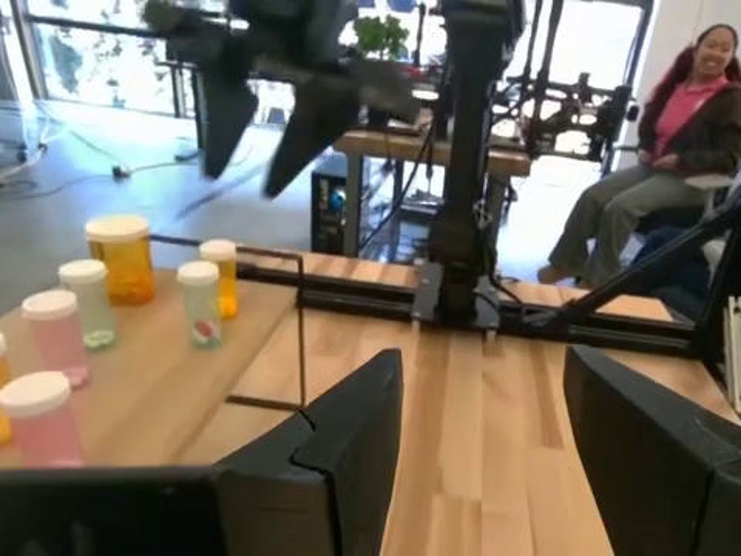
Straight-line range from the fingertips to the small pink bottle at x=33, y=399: 0.230 metres.
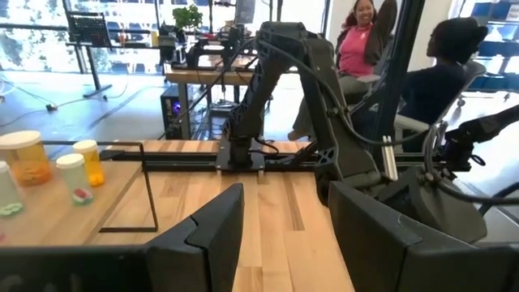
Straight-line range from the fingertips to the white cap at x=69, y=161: 0.306 metres.
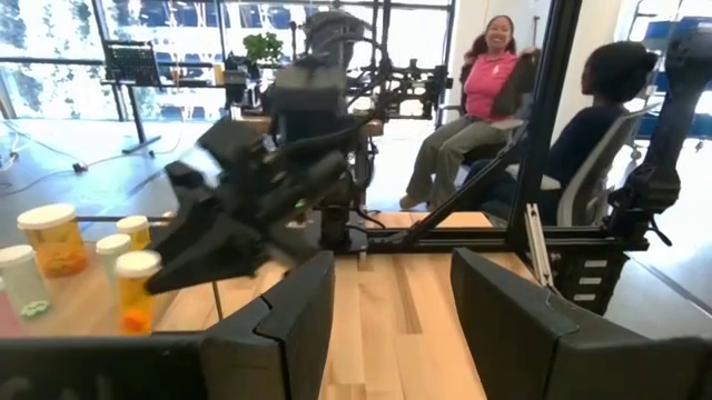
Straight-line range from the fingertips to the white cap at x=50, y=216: 0.405 metres.
